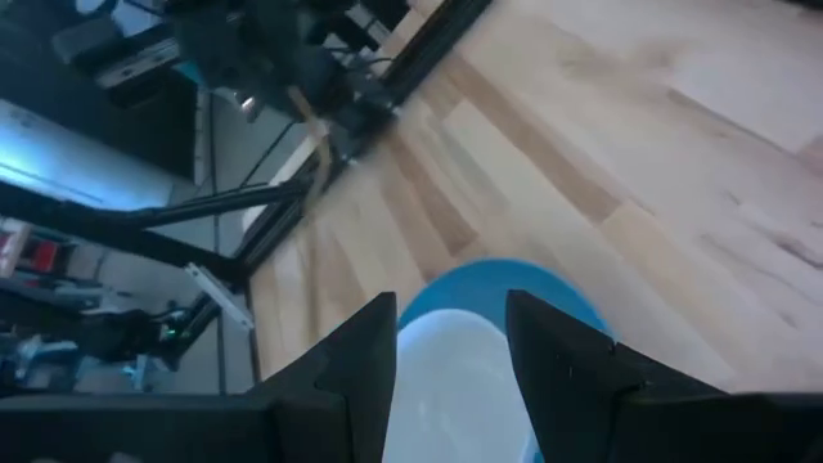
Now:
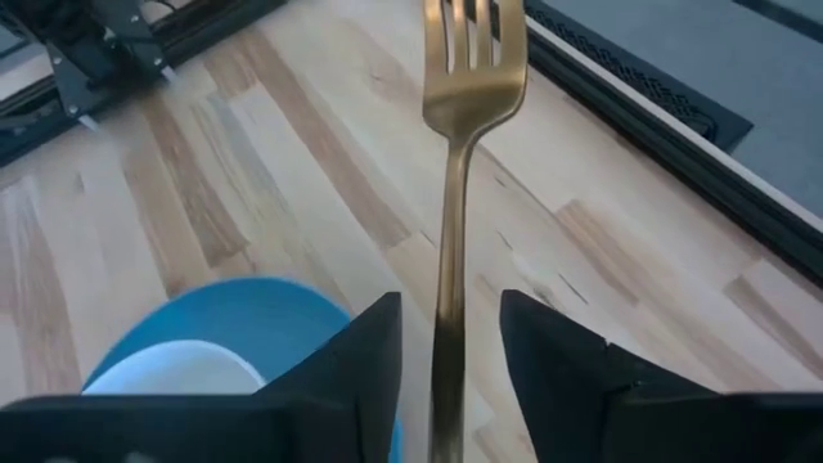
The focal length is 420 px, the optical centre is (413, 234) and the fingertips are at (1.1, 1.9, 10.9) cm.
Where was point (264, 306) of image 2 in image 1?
[496, 282]
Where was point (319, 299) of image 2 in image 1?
[538, 271]
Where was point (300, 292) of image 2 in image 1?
[522, 267]
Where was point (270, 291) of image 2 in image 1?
[498, 269]
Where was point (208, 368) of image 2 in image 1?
[463, 328]
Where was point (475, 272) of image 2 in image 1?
[695, 233]
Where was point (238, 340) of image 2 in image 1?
[480, 310]
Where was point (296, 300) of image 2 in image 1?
[520, 274]
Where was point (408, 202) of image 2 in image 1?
[612, 173]
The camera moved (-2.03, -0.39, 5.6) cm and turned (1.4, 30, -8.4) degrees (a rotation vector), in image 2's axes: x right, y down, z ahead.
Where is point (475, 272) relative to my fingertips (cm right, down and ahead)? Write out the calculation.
In image 1: (695, 233)
Lens distortion: small, but the point shifts too little to triangulate reliably
Depth ~ 32.6 cm
Right of the camera = (x - centre x) * depth / focal length = (475 - 413) * 32.6 / 420 = 4.8 cm
Down from the camera = (y - centre y) * depth / focal length = (272 - 234) * 32.6 / 420 = 2.9 cm
Offset = (right, down, depth) - fingertips = (4.8, 2.9, 32.6) - (1.1, 1.9, 10.9) = (3.7, 1.0, 21.7) cm
Between the fingers? no
